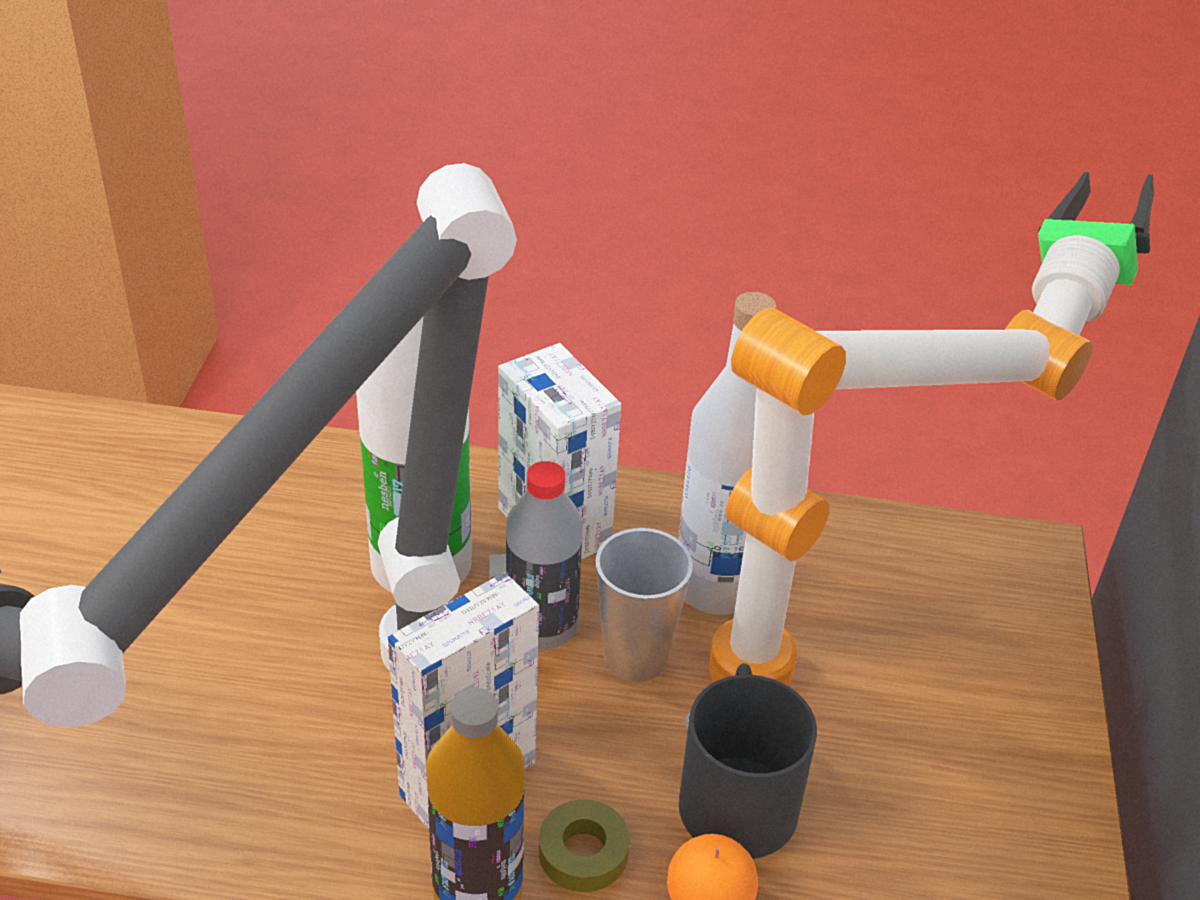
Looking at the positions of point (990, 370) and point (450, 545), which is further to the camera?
point (450, 545)

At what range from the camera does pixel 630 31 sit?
386.3 cm

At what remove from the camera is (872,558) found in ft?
4.46

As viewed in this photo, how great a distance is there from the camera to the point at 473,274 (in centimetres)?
98.5

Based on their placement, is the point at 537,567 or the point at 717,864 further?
the point at 537,567

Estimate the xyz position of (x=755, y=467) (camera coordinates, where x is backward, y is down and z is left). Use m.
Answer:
(-1.087, 0.012, -0.111)

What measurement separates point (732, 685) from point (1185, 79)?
3.20m

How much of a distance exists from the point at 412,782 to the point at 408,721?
7.1 centimetres

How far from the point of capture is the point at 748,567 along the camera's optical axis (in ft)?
3.80

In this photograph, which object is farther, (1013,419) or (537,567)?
(1013,419)

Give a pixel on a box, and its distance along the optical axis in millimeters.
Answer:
(458, 660), 1030 millimeters

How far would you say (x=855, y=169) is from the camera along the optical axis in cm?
341.2

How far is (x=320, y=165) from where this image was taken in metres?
3.33

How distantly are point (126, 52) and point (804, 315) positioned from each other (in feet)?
4.46

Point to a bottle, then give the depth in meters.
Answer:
(547,551), 1.188 meters

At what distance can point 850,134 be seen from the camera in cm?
352.6

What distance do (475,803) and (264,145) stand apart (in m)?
2.65

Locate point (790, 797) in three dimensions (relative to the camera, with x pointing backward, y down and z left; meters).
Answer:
(-1.087, 0.248, -0.136)

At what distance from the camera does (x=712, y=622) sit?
129.5 cm
